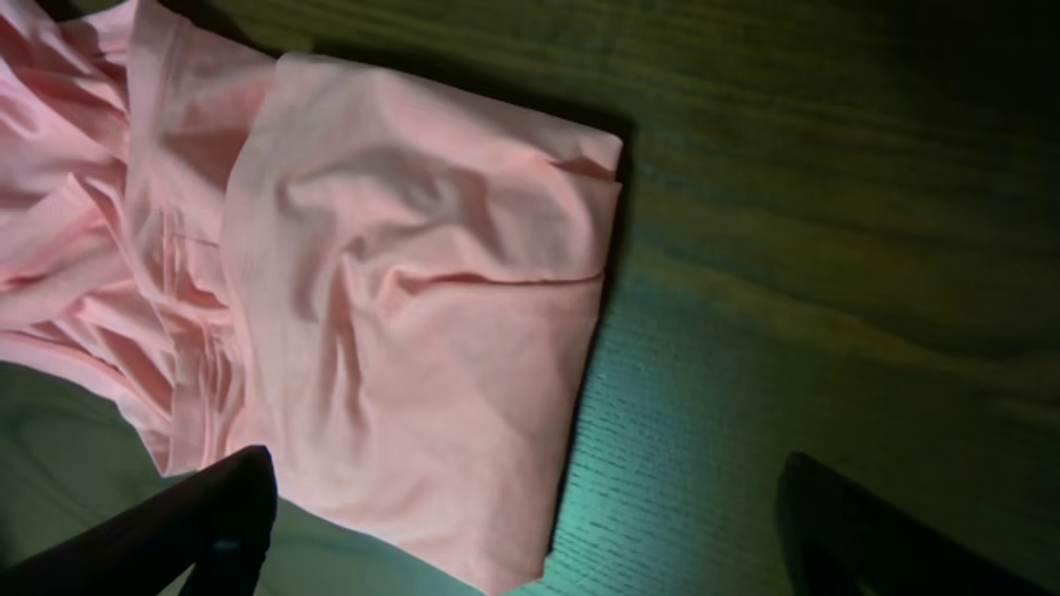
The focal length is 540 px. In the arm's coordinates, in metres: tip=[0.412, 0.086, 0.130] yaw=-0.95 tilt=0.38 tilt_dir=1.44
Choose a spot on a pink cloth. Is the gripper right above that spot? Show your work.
Pink cloth: at (307, 229)
Where the gripper would land: (620, 323)
Gap right in the image ≈ -0.126 m
Gap up in the image ≈ 0.039 m
Image right, in the arm's axes = (cos(yaw), sin(yaw)) = (cos(-0.95), sin(-0.95)) = (0.582, -0.813)
Image up, in the arm's axes = (-sin(yaw), cos(yaw)) = (0.813, 0.582)
Move = gap right × image right + gap up × image up = -0.126 × (0.582, -0.813) + 0.039 × (0.813, 0.582) = (-0.042, 0.125) m
Target = tip + move = (0.412, 0.086) + (-0.042, 0.125) = (0.370, 0.211) m
Distance to move = √((-0.042)² + 0.125²) = 0.132 m
Lined up (within 0.02 m)? 0.132 ≥ 0.02, so no
